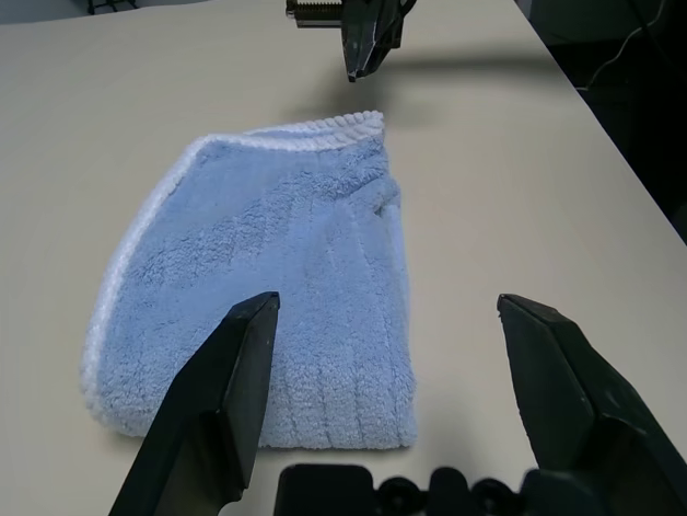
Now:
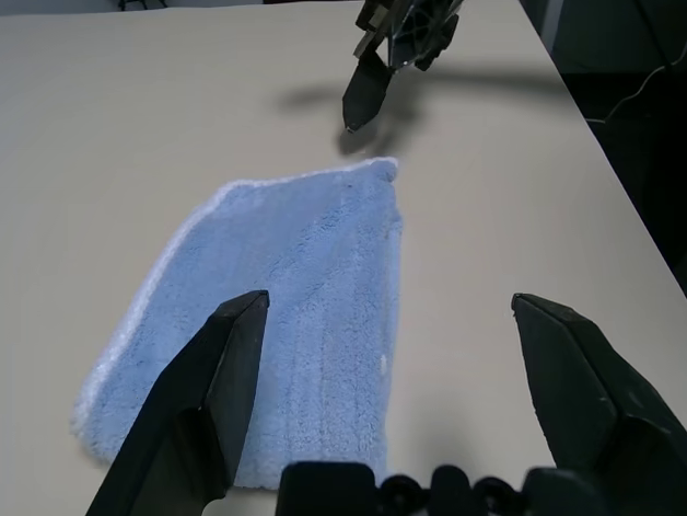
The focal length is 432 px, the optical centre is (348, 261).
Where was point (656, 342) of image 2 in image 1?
[599, 306]
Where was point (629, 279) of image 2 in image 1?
[575, 247]
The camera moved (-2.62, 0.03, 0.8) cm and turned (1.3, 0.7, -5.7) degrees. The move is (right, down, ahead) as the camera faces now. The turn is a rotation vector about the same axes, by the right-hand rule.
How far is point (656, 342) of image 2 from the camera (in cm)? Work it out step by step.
Match in image 1: (599, 306)
Lens distortion: small
Without the rotation = (599, 306) rotated by (-1.3, -0.7, 5.7) degrees = (587, 340)
Disparity in x = 587 - 656 = -69 px
Pixels from centre = 587 - 348 = 239 px
Depth = (focal length * move right - pixels from centre * move ahead) / disparity = (432 * (-2.62) - 239 * 0.8) / (-69) = (-1131.84 - 191.2) / (-69) = -1323.04 / (-69) = 19.2 cm
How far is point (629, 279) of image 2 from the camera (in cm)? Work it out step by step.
Match in image 1: (575, 247)
Lens distortion: small
Without the rotation = (575, 247) rotated by (-1.3, -0.7, 5.7) degrees = (568, 279)
Disparity in x = 568 - 629 = -61 px
Pixels from centre = 568 - 348 = 220 px
Depth = (focal length * move right - pixels from centre * move ahead) / disparity = (432 * (-2.62) - 220 * 0.8) / (-61) = (-1131.84 - 176) / (-61) = -1307.84 / (-61) = 21.4 cm
